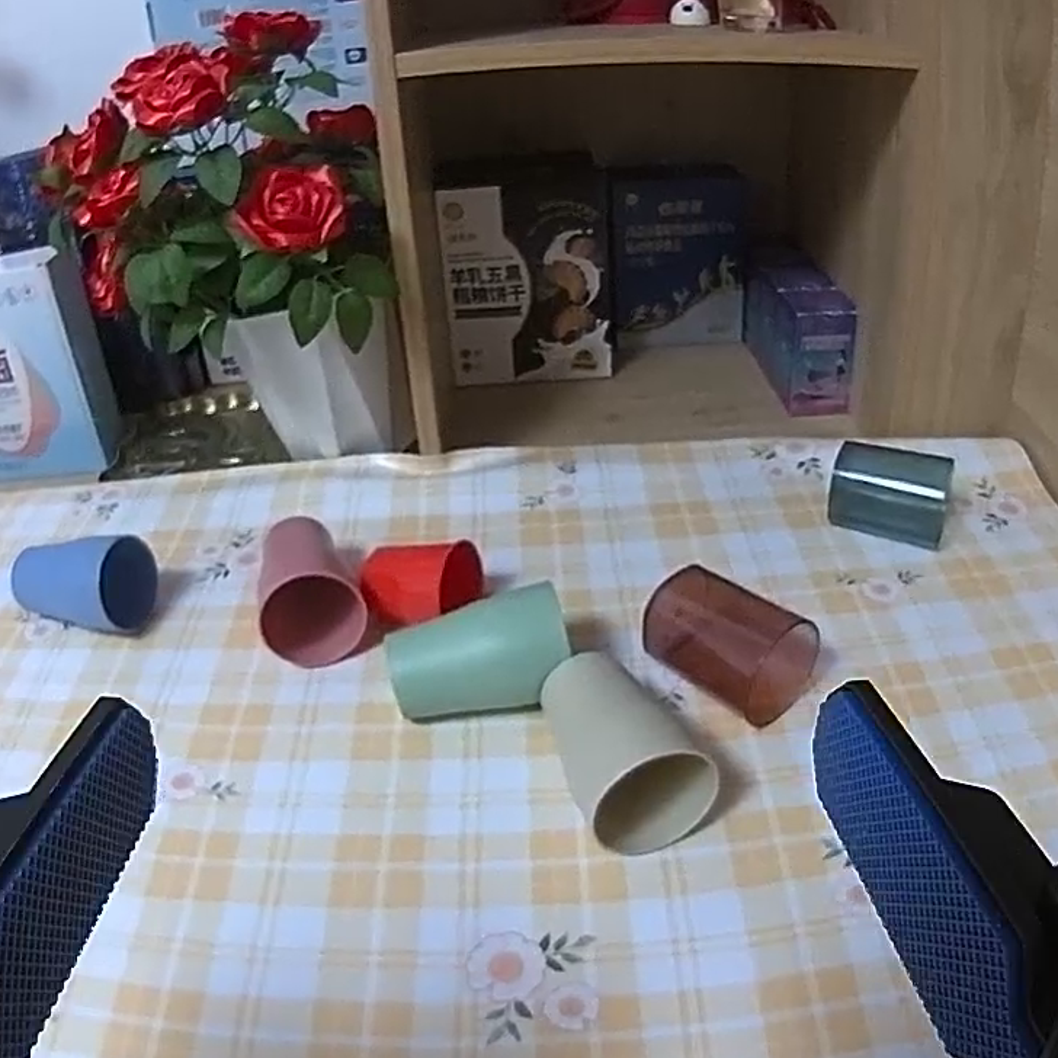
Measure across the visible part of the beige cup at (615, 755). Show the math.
Physical span ~ 6.4 cm
Edges: (570, 789), (672, 714)
Span in the image = sqrt((672 - 570)**2 + (789 - 714)**2) = 127 px
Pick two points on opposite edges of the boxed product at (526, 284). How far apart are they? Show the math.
Physical span ~ 23.3 cm
Edges: (519, 164), (532, 381)
Span in the image = sqrt((532 - 519)**2 + (381 - 164)**2) = 217 px
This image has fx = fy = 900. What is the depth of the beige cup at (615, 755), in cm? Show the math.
Distance from the camera = focal length * physical span / span in the image = 900 * 6.4 / 127 = 45.4 cm
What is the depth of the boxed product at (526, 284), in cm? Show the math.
Distance from the camera = focal length * physical span / span in the image = 900 * 23.3 / 217 = 96.6 cm
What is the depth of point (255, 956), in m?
0.398
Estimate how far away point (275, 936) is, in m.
0.409
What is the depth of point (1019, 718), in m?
0.475
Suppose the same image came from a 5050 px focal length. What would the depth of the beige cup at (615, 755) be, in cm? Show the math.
Distance from the camera = focal length * physical span / span in the image = 5050 * 6.4 / 127 = 254.5 cm
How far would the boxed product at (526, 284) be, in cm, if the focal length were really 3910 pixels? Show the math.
Distance from the camera = focal length * physical span / span in the image = 3910 * 23.3 / 217 = 419.8 cm
